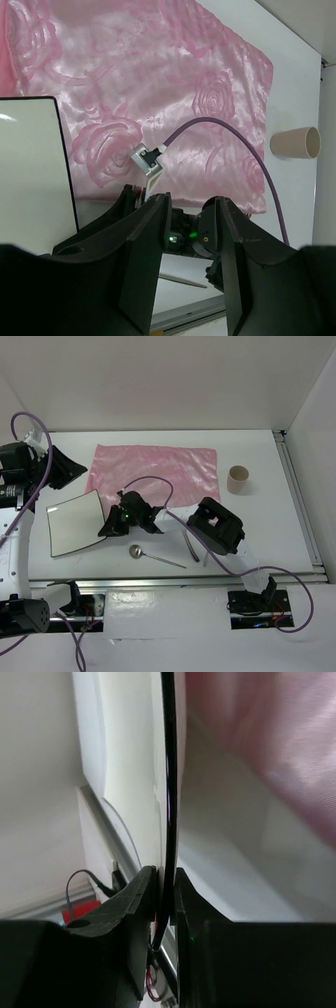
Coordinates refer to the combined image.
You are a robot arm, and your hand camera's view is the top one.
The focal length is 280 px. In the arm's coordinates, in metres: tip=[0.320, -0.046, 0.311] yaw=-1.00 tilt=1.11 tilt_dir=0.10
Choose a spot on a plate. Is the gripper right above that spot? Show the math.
Plate: pixel (20, 175)
Spot straight below the gripper: (59, 189)
Offset right in the picture ≈ -0.041 m
Offset up in the picture ≈ 0.017 m
Picture right, in the arm's axes = (cos(yaw), sin(yaw)) = (cos(-1.00), sin(-1.00)) = (0.540, -0.841)
Picture up, in the arm's axes = (-sin(yaw), cos(yaw)) = (0.841, 0.540)
Move = offset right * picture right + offset up * picture up = -0.041 * (0.540, -0.841) + 0.017 * (0.841, 0.540) = (-0.008, 0.044) m
Goal = tip + move = (0.320, -0.046) + (-0.008, 0.044) = (0.312, -0.002) m
Length of the move = sqrt((-0.008)^2 + 0.044^2) = 0.045 m
Lined up (within 0.02 m)? 0.045 >= 0.02, so no
